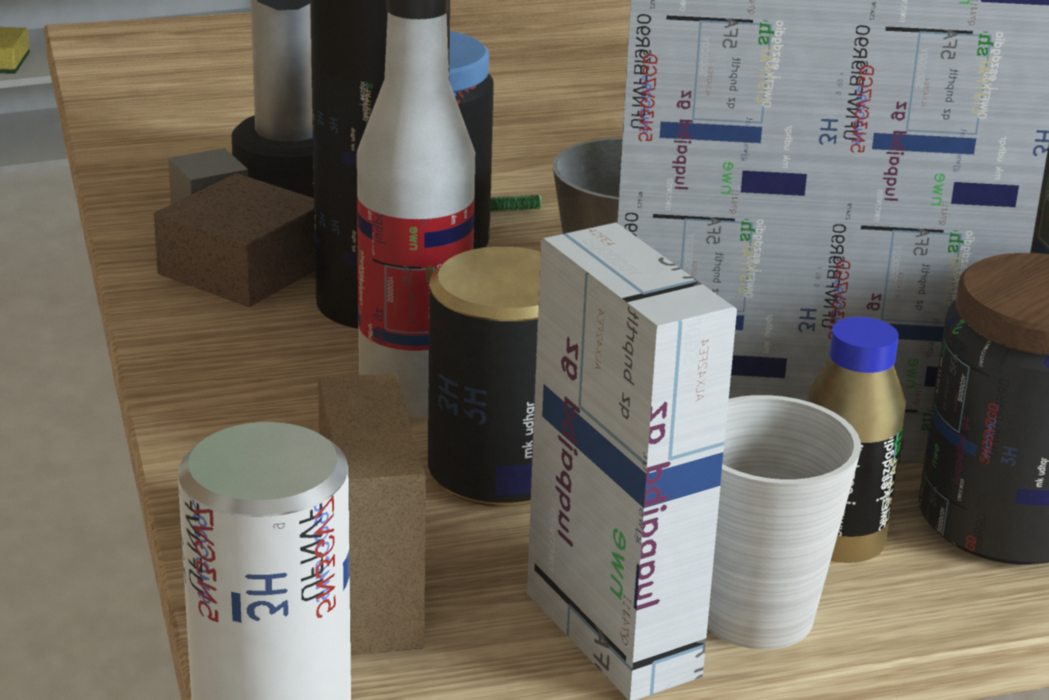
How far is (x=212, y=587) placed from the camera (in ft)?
2.540

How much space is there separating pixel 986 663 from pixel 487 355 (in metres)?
0.267

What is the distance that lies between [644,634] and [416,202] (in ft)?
0.887

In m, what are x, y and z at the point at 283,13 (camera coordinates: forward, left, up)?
(1.242, 0.150, 0.210)

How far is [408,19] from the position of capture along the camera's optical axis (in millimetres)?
963

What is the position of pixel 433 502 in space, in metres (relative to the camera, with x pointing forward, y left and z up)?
(0.980, 0.045, -0.075)

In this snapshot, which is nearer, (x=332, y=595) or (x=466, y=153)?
(x=332, y=595)

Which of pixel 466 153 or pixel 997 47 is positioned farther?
pixel 466 153

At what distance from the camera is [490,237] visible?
1.249m

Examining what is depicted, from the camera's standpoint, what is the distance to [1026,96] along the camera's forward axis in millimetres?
927

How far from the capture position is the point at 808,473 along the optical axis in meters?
0.896

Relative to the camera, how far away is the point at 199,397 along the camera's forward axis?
1063 millimetres

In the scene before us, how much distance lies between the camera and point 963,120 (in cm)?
93.5

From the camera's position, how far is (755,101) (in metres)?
0.937

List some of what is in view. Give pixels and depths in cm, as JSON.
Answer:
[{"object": "bottle", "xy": [877, 421], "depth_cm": 90.9}, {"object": "box", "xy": [237, 239], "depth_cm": 113.9}]

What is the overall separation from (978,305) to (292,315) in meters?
0.417

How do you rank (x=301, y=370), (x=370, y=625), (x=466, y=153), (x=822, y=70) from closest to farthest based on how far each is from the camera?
(x=370, y=625) < (x=822, y=70) < (x=466, y=153) < (x=301, y=370)

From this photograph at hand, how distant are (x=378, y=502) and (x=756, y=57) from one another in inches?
10.92
